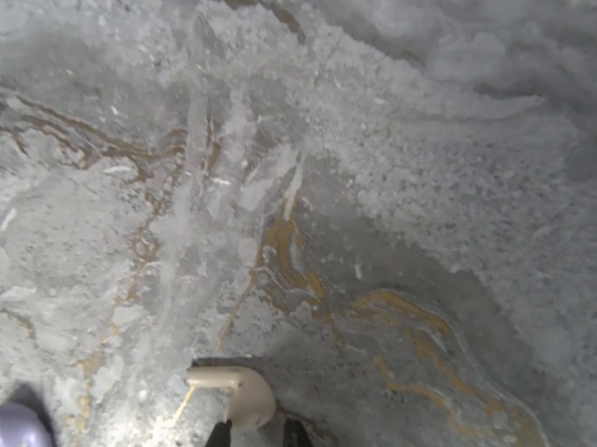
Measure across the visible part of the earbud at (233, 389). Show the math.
Actual size ≈ 2.7 cm
Edges: (210, 366), (267, 422)
Size in the image = √((267 − 210)² + (422 − 366)²) = 80 px
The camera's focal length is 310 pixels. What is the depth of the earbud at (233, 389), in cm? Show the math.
Depth = focal length × actual size ÷ size in the image = 310 × 2.7 ÷ 80 = 10.5 cm
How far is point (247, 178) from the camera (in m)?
0.107
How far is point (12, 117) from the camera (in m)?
0.115
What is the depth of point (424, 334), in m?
0.103
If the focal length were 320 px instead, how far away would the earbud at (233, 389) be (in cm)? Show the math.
Depth = focal length × actual size ÷ size in the image = 320 × 2.7 ÷ 80 = 10.8 cm
